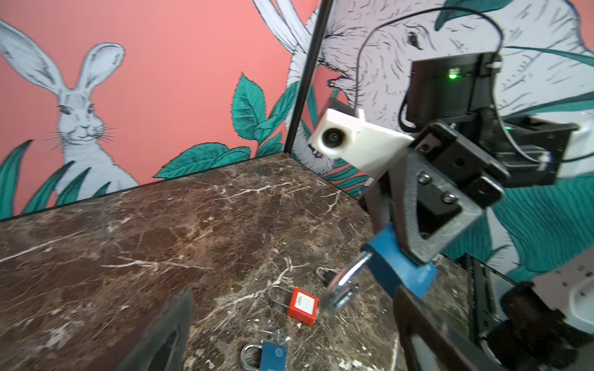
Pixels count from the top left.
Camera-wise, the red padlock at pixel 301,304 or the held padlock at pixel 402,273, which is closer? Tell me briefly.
The held padlock, I think.
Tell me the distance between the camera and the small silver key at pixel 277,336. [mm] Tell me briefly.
I'd estimate 320mm.
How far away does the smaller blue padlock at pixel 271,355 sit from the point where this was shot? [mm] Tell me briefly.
Roughly 287mm from the viewpoint.
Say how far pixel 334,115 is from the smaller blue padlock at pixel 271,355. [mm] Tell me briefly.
roughly 306mm
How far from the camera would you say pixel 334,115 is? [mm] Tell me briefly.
Close to 177mm.
